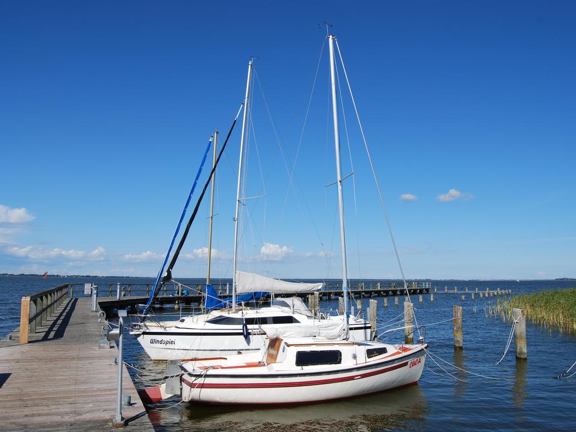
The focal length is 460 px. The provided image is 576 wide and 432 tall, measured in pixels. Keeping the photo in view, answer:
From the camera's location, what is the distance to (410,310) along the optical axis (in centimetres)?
2185

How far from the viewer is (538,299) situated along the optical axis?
3408cm

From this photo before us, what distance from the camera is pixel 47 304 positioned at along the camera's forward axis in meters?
20.0

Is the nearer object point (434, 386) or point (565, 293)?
point (434, 386)

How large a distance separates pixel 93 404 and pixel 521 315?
16.8 meters

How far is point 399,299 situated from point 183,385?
56297 millimetres

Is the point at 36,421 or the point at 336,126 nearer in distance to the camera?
the point at 36,421

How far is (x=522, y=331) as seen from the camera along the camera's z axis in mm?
19445

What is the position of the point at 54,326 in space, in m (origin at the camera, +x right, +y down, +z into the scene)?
(-9.66, 4.59, 19.18)

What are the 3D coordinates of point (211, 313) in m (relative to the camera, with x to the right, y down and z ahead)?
(-3.40, 4.38, 20.59)

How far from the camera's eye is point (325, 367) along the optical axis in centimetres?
1326

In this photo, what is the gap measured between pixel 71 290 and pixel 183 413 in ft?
96.3

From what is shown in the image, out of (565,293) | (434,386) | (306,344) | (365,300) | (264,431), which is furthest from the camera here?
(365,300)

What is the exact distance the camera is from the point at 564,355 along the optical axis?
20.9 m

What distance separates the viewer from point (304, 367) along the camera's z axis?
13.1 m

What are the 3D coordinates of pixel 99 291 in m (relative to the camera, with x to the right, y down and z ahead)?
(-14.43, 5.79, 35.39)

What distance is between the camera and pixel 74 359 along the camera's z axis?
13.1 metres

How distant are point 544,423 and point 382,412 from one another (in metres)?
4.41

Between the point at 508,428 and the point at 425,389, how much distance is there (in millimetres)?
3726

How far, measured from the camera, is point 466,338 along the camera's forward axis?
26.4 meters

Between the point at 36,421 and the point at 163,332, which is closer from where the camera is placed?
the point at 36,421

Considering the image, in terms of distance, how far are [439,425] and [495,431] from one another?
142cm

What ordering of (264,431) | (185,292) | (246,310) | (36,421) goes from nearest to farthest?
(36,421) < (264,431) < (246,310) < (185,292)
